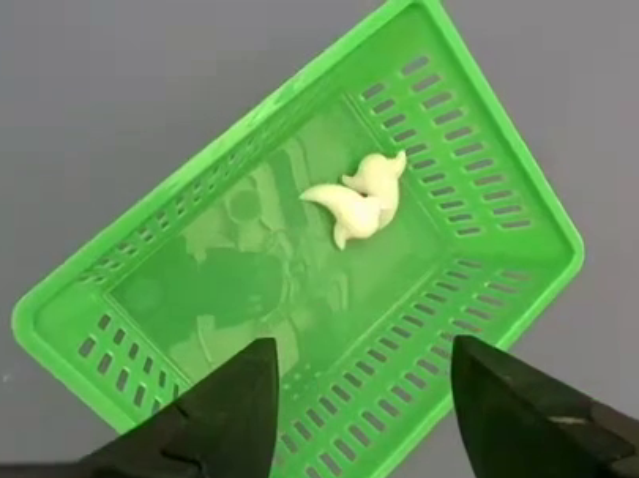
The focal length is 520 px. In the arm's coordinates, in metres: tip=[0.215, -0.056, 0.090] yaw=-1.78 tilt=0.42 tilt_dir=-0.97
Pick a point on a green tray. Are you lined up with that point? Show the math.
Green tray: at (303, 284)
Where the gripper would land: (269, 318)
Error right in the image: about 0.015 m
Error up in the image: about 0.013 m
Image right, in the arm's axes = (cos(yaw), sin(yaw)) = (cos(-1.78), sin(-1.78)) = (-0.208, -0.978)
Image up, in the arm's axes = (-sin(yaw), cos(yaw)) = (0.978, -0.208)
Move = error right * image right + error up * image up = 0.015 * (-0.208, -0.978) + 0.013 * (0.978, -0.208) = (0.010, -0.017) m
New position = tip + move = (0.215, -0.056) + (0.010, -0.017) = (0.225, -0.073) m
Distance to move = sqrt(0.010^2 + (-0.017)^2) = 0.01972 m
Lined up (within 0.02 m)? 0.01972 < 0.02, so yes
